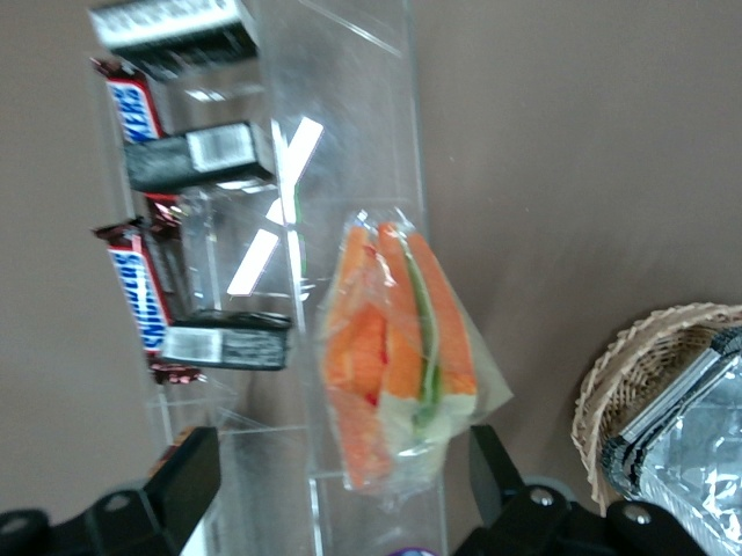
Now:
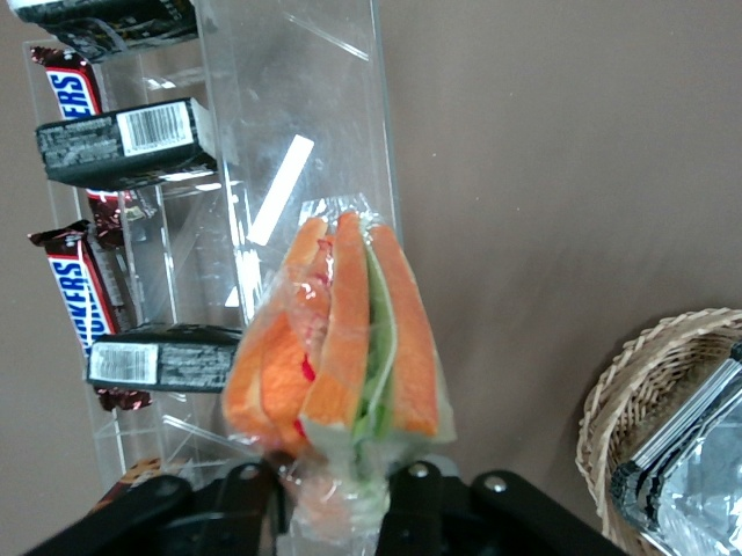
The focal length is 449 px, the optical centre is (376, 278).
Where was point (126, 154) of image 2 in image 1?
[198, 169]
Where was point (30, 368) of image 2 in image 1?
[87, 345]
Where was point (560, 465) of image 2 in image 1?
[557, 438]
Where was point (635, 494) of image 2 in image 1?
[622, 463]
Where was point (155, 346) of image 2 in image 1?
[219, 331]
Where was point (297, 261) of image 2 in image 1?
[351, 265]
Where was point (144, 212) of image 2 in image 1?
[194, 210]
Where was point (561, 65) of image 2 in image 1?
[571, 78]
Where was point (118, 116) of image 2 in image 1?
[188, 135]
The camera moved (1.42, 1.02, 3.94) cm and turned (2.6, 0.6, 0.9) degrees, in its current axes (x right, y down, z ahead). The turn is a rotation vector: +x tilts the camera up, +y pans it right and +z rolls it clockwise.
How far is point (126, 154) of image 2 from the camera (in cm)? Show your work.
Same point in image 1: (198, 169)
Lens distortion: small
Corrected for the turn = (198, 169) rotated by (-2.6, -0.6, -0.9) degrees = (193, 193)
Parallax in x = 193 − 126 = 67 px
Pixels from centre = 193 − 376 = -183 px
Depth = (focal length × move right − pixels from centre × move ahead) / parallax = (449 × 1.42 − (-183) × 3.94) / 67 = (637.58 − (-721.02)) / 67 = 1358.6 / 67 = 20.3 cm
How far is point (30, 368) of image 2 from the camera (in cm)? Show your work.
Same point in image 1: (87, 345)
Lens distortion: small
Corrected for the turn = (87, 345) rotated by (-2.6, -0.6, -0.9) degrees = (79, 371)
Parallax in x = 79 − 30 = 49 px
Pixels from centre = 79 − 376 = -297 px
Depth = (focal length × move right − pixels from centre × move ahead) / parallax = (449 × 1.42 − (-297) × 3.94) / 49 = (637.58 − (-1170.18)) / 49 = 1807.76 / 49 = 36.9 cm
